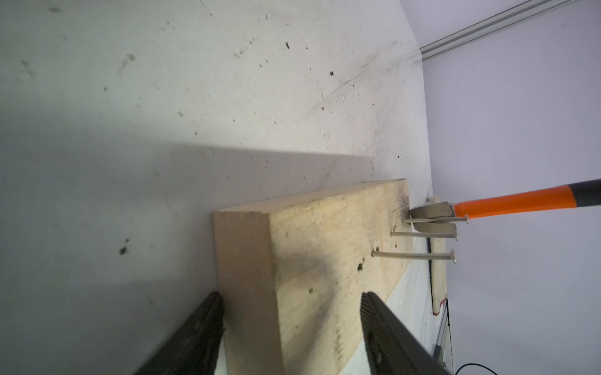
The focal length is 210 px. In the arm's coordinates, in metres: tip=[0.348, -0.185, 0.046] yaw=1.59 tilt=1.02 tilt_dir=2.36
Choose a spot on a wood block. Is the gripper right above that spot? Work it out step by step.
Wood block: pixel (325, 247)
Going straight down, the gripper lands at: (295, 304)
Gap right in the image ≈ 0.008 m
Gap up in the image ≈ 0.023 m
Image right, in the arm's axes = (cos(yaw), sin(yaw)) = (cos(1.59), sin(1.59)) = (-0.019, 1.000)
Image up, in the arm's axes = (-sin(yaw), cos(yaw)) = (-1.000, -0.019)
Move = gap right × image right + gap up × image up = 0.008 × (-0.019, 1.000) + 0.023 × (-1.000, -0.019) = (-0.023, 0.008) m
New position = tip + move = (0.348, -0.185) + (-0.023, 0.008) = (0.325, -0.177) m
Length of the move = √((-0.023)² + 0.008²) = 0.024 m
Lined up (within 0.02 m)? 0.024 ≥ 0.02, so no
